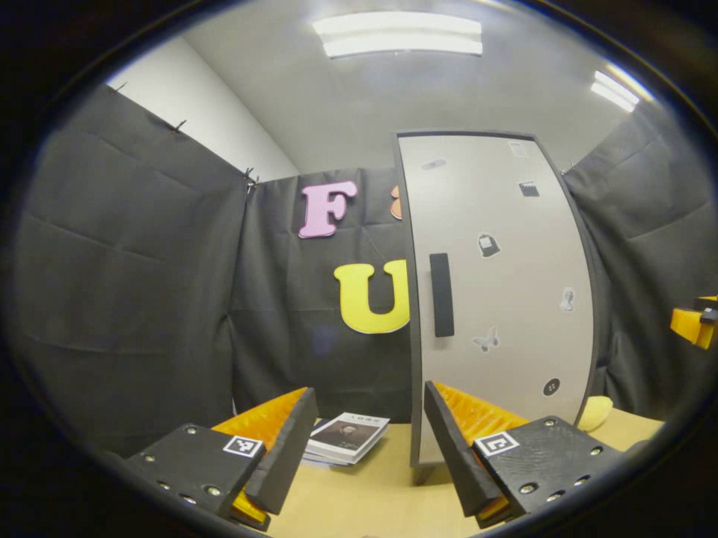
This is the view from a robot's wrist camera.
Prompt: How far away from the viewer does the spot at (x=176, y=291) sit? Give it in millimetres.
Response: 750 millimetres

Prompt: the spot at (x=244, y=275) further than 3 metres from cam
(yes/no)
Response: no

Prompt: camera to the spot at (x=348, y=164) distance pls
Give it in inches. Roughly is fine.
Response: 110 inches

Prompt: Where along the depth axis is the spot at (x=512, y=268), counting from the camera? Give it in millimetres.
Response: 359 millimetres

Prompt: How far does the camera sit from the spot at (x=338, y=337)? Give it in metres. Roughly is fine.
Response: 0.96 metres

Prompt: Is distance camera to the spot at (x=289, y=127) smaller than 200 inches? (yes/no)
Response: yes

